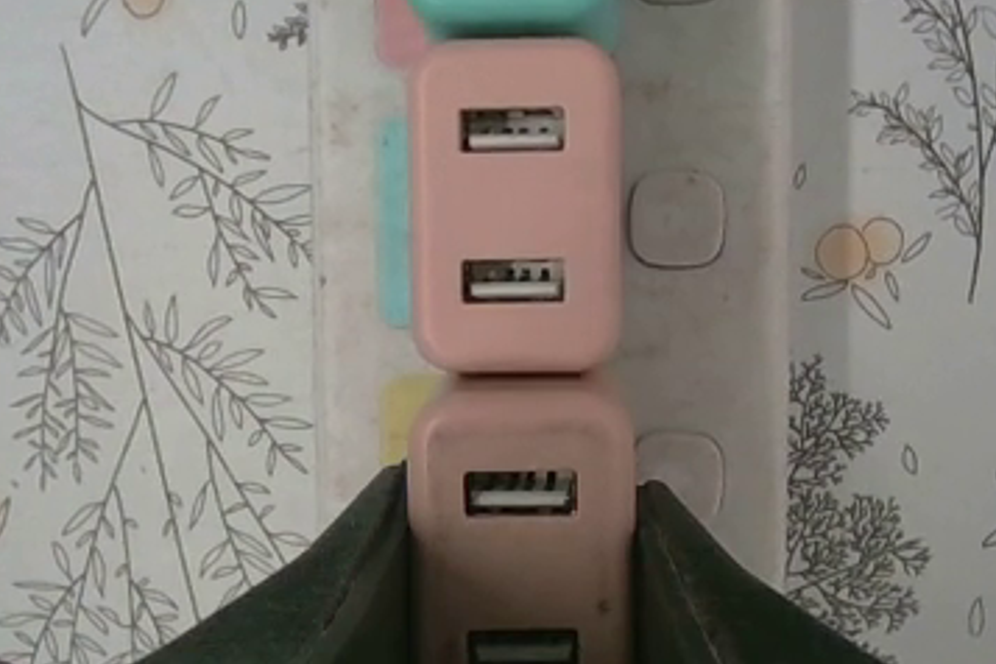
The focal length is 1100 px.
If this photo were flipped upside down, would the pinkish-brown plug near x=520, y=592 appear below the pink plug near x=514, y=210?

no

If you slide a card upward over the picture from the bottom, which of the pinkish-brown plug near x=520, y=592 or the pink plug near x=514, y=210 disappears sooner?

the pinkish-brown plug

